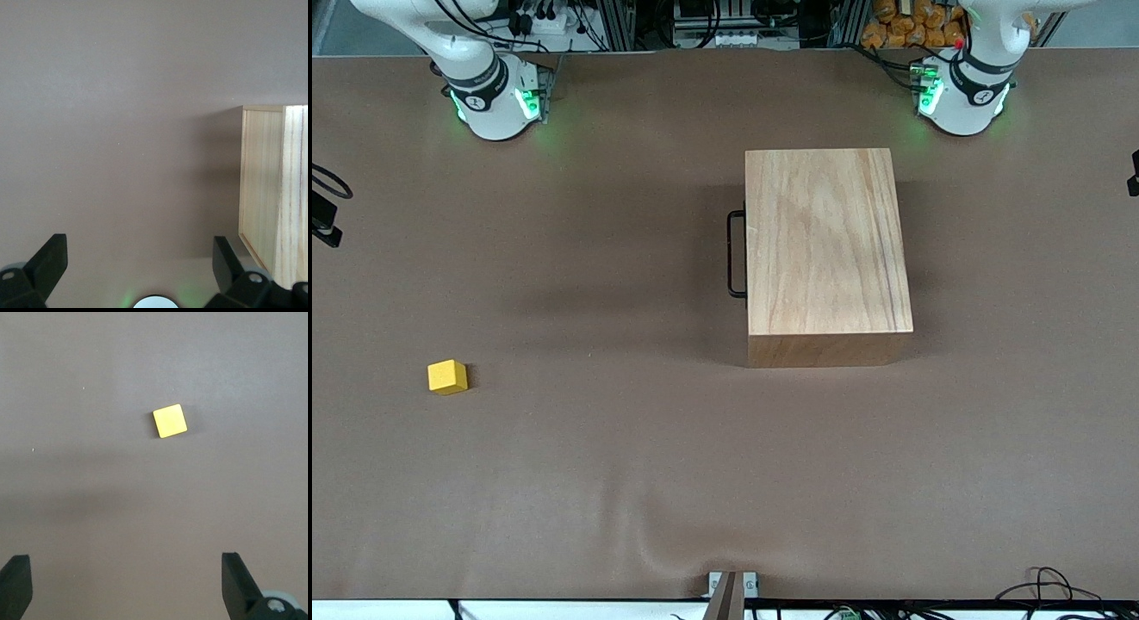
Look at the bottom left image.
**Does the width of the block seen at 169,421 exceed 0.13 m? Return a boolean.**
False

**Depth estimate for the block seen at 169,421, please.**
Roughly 58.4 cm.

